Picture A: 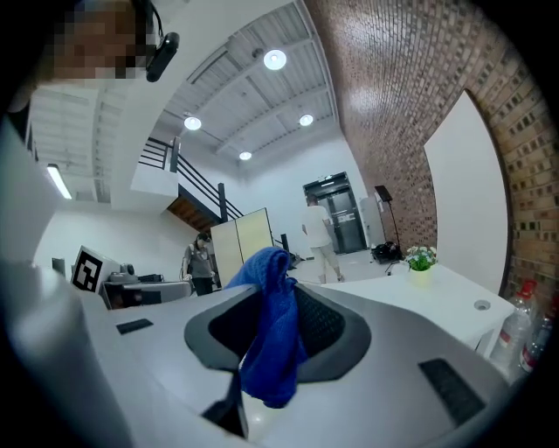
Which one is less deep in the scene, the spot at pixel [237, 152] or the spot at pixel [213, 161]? the spot at pixel [213, 161]
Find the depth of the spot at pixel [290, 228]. 5.89 meters
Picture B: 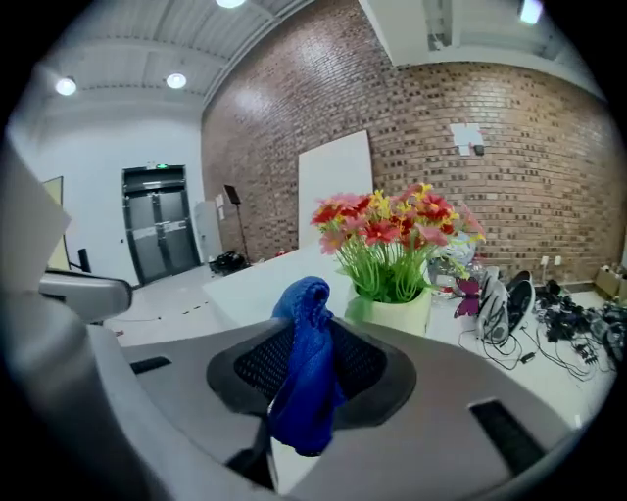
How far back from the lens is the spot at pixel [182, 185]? 3.42 meters
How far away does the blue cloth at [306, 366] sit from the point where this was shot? 0.08 meters
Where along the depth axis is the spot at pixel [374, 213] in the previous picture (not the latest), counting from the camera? 3.72 meters
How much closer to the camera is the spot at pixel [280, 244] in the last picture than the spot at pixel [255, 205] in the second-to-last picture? 4.22 meters
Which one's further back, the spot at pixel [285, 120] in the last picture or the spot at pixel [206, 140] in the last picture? the spot at pixel [206, 140] in the last picture
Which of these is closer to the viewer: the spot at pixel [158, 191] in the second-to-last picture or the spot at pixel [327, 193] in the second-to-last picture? the spot at pixel [158, 191] in the second-to-last picture
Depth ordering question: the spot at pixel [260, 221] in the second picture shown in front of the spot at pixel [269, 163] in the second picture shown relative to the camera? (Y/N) N
